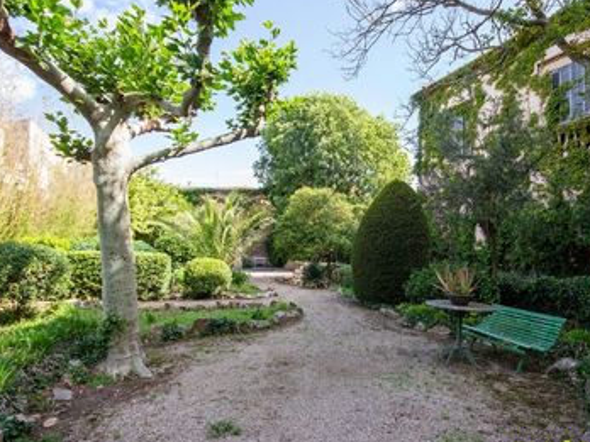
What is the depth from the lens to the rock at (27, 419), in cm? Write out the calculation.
Edge pixels: (14, 417), (41, 418)
True span parallel to the image plane ≈ 20.0 cm
Span in the image = √((41 - 14)² + (418 - 417)²) = 27 px
Focal length ≈ 410 px
Distance from the camera = focal length · true span / span in the image = 410 · 20.0 / 27 = 303.7 cm
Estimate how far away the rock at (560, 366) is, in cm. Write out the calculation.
Edge pixels: (547, 367), (579, 365)
True span parallel to the image plane ≈ 36.4 cm
Span in the image = √((579 - 547)² + (367 - 365)²) = 32 px
Distance from the camera = focal length · true span / span in the image = 410 · 36.4 / 32 = 466.4 cm
